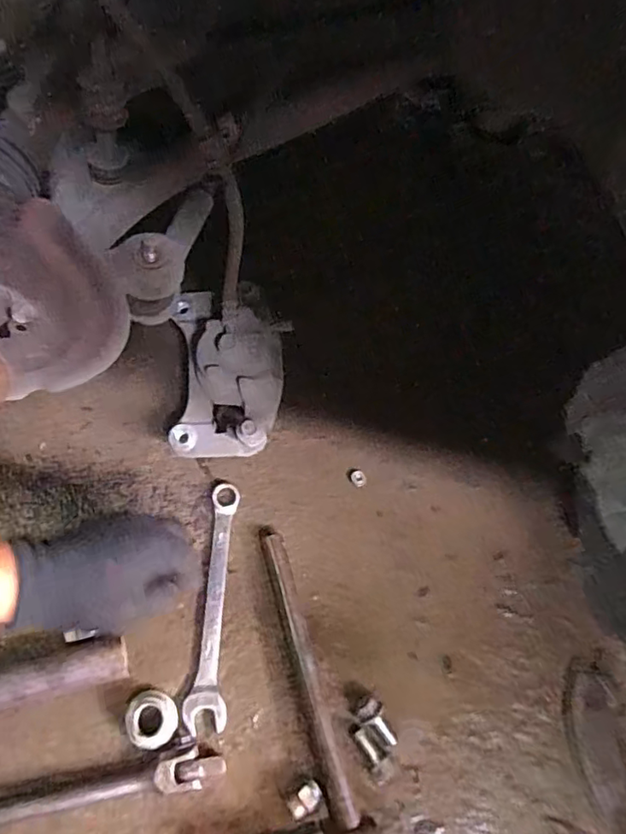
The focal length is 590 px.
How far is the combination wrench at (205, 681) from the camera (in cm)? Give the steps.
Opposite edges: (217, 485), (202, 740)
Actual span across the view ≈ 22.8 cm
Apparent span = sqrt((217 - 202)^2 + (740 - 485)^2) = 255 px
Depth = focal length * actual span / apparent span = 590 * 22.8 / 255 = 52.8 cm
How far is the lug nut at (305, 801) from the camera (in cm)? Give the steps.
Opposite edges: (288, 809), (322, 792)
Actual span across the view ≈ 2.9 cm
Apparent span = sqrt((322 - 288)^2 + (809 - 792)^2) = 38 px
Depth = focal length * actual span / apparent span = 590 * 2.9 / 38 = 45.0 cm
